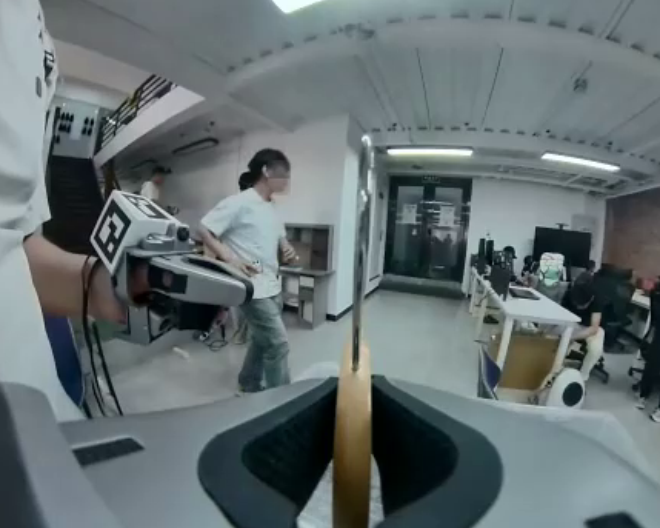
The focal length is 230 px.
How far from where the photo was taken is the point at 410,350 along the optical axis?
241.8cm

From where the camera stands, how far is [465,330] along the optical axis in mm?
2833

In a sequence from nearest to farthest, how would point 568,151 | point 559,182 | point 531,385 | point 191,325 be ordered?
point 191,325, point 531,385, point 568,151, point 559,182

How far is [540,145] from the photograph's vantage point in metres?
2.289

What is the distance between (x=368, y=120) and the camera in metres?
3.049

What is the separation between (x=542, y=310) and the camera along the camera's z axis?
4.555 feet

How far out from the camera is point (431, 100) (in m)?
2.254

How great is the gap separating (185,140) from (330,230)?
3.526 metres

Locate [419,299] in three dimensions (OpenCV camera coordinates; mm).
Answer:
(1708, 688, 4232)

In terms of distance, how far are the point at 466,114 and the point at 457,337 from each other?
2913 mm

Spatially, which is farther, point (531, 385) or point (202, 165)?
point (202, 165)

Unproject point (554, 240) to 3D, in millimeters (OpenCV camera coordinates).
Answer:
(4192, -460, 3190)

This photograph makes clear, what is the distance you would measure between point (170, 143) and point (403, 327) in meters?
5.463

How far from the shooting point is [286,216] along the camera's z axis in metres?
3.354

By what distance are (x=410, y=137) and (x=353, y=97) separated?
1.172 meters

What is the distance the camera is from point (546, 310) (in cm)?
138.8

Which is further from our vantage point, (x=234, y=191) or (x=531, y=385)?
(x=234, y=191)

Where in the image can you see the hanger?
(350, 491)
